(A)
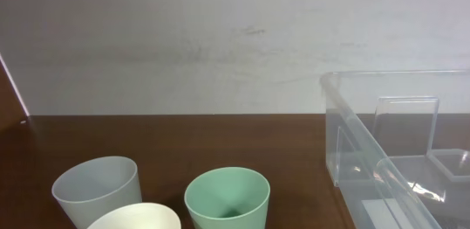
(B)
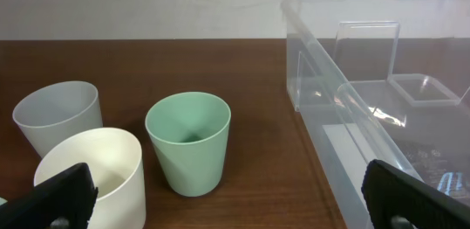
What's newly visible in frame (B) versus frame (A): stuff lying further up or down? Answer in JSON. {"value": "down"}
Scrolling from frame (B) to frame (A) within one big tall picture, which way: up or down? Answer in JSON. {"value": "up"}
